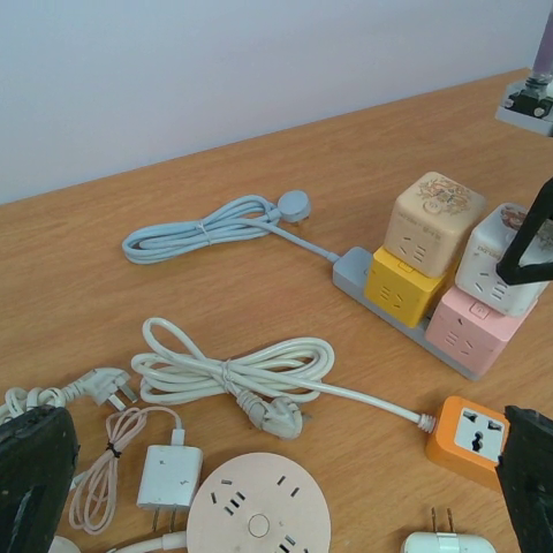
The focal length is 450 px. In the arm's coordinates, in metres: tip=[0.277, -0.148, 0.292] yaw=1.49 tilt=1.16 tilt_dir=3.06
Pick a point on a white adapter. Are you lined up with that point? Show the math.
White adapter: pixel (258, 504)
Where the gripper would land, going straight down: below the picture
Offset right in the picture ≈ -0.016 m
Offset up in the picture ≈ 0.046 m
Picture right, in the arm's axes = (cos(yaw), sin(yaw)) = (cos(1.49), sin(1.49)) = (0.081, 0.997)
Picture up, in the arm's axes = (-sin(yaw), cos(yaw)) = (-0.997, 0.081)
Move = offset right × picture right + offset up × picture up = -0.016 × (0.081, 0.997) + 0.046 × (-0.997, 0.081) = (-0.047, -0.012) m
Goal = tip + move = (0.277, -0.148) + (-0.047, -0.012) = (0.230, -0.160) m
Distance to move = √((-0.047)² + (-0.012)²) = 0.049 m
Lined up (within 0.02 m)? 0.049 ≥ 0.02, so no
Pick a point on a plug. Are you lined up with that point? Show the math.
Plug: pixel (99, 383)
Where the gripper would land, going straight down: below the picture
Offset right in the picture ≈ -0.153 m
Offset up in the picture ≈ 0.135 m
Picture right, in the arm's axes = (cos(yaw), sin(yaw)) = (cos(1.49), sin(1.49)) = (0.081, 0.997)
Picture up, in the arm's axes = (-sin(yaw), cos(yaw)) = (-0.997, 0.081)
Move = offset right × picture right + offset up × picture up = -0.153 × (0.081, 0.997) + 0.135 × (-0.997, 0.081) = (-0.147, -0.142) m
Goal = tip + move = (0.277, -0.148) + (-0.147, -0.142) = (0.130, -0.290) m
Distance to move = √((-0.147)² + (-0.142)²) = 0.204 m
Lined up (within 0.02 m)? 0.204 ≥ 0.02, so no
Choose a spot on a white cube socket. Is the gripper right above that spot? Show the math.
White cube socket: pixel (436, 213)
Where the gripper would land, going straight down: below the picture
Offset right in the picture ≈ 0.114 m
Offset up in the picture ≈ 0.221 m
Picture right, in the arm's axes = (cos(yaw), sin(yaw)) = (cos(1.49), sin(1.49)) = (0.081, 0.997)
Picture up, in the arm's axes = (-sin(yaw), cos(yaw)) = (-0.997, 0.081)
Move = offset right × picture right + offset up × picture up = 0.114 × (0.081, 0.997) + 0.221 × (-0.997, 0.081) = (-0.211, 0.132) m
Goal = tip + move = (0.277, -0.148) + (-0.211, 0.132) = (0.066, -0.016) m
Distance to move = √((-0.211)² + 0.132²) = 0.249 m
Lined up (within 0.02 m)? 0.249 ≥ 0.02, so no
